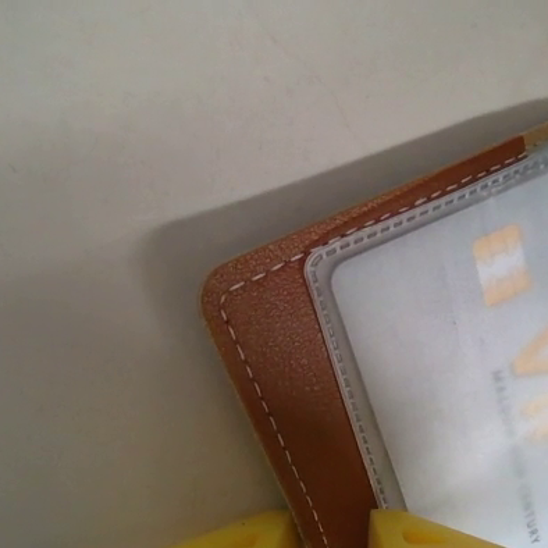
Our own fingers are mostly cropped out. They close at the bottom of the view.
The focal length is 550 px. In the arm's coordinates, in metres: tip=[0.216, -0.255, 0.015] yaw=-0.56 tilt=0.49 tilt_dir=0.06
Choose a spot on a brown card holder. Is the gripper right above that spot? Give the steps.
Brown card holder: pixel (259, 313)
Spot straight below the gripper: (326, 536)
Gap right in the image: about -0.012 m
Gap up in the image: about 0.040 m
Image right, in the arm's axes = (cos(yaw), sin(yaw)) = (cos(-0.56), sin(-0.56)) = (0.847, -0.531)
Image up, in the arm's axes = (-sin(yaw), cos(yaw)) = (0.531, 0.847)
Move = gap right * image right + gap up * image up = -0.012 * (0.847, -0.531) + 0.040 * (0.531, 0.847) = (0.011, 0.040) m
Goal = tip + move = (0.216, -0.255) + (0.011, 0.040) = (0.227, -0.215) m
Length of the move = sqrt(0.011^2 + 0.040^2) = 0.041 m
Lined up (within 0.02 m)? 0.041 >= 0.02, so no
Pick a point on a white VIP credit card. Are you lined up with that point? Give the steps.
White VIP credit card: pixel (494, 326)
Spot straight below the gripper: (326, 536)
Gap right in the image: about 0.029 m
Gap up in the image: about 0.035 m
Image right, in the arm's axes = (cos(yaw), sin(yaw)) = (cos(-0.56), sin(-0.56)) = (0.847, -0.531)
Image up, in the arm's axes = (-sin(yaw), cos(yaw)) = (0.531, 0.847)
Move = gap right * image right + gap up * image up = 0.029 * (0.847, -0.531) + 0.035 * (0.531, 0.847) = (0.043, 0.014) m
Goal = tip + move = (0.216, -0.255) + (0.043, 0.014) = (0.259, -0.241) m
Length of the move = sqrt(0.043^2 + 0.014^2) = 0.045 m
Lined up (within 0.02 m)? 0.045 >= 0.02, so no
